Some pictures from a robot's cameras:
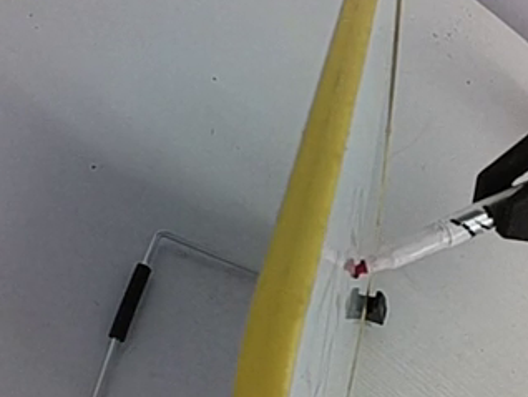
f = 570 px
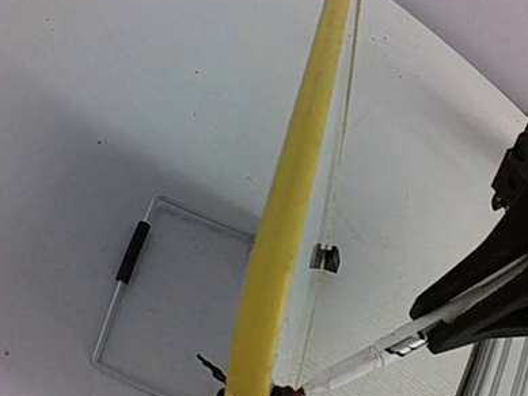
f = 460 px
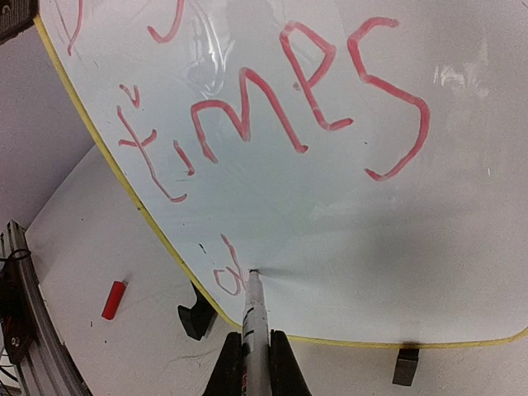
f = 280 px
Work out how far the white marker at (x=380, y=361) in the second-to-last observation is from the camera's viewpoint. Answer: 154 mm
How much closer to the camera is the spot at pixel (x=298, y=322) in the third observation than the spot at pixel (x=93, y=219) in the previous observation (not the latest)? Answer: 192 mm
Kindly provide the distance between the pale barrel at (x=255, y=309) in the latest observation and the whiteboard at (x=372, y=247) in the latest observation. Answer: 53 mm
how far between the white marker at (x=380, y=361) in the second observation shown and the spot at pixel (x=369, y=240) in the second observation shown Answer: 307 mm
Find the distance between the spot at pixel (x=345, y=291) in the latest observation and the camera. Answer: 129 mm
